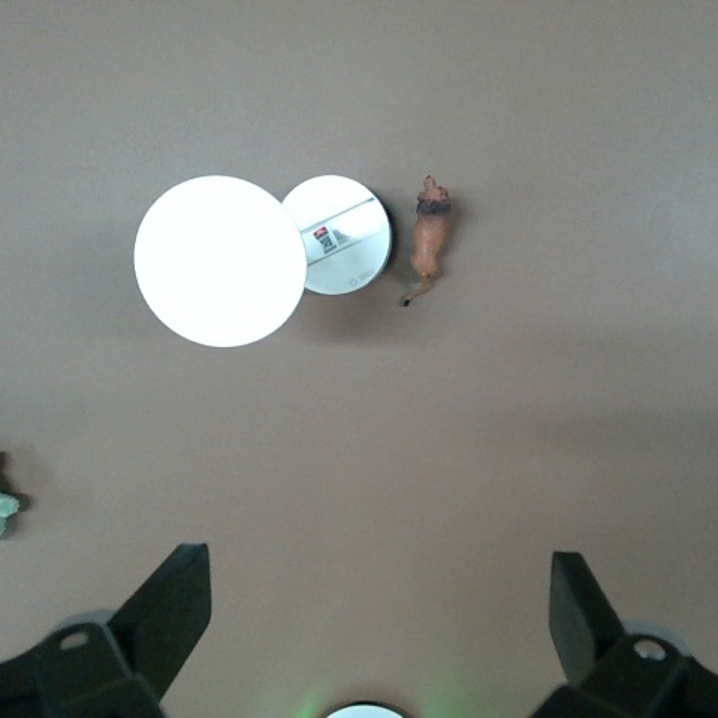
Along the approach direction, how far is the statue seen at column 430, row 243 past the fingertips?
Around 41 cm.

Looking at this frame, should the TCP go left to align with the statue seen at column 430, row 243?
Nope.

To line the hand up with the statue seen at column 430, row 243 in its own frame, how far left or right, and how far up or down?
Right: 2 cm; up: 14 cm.

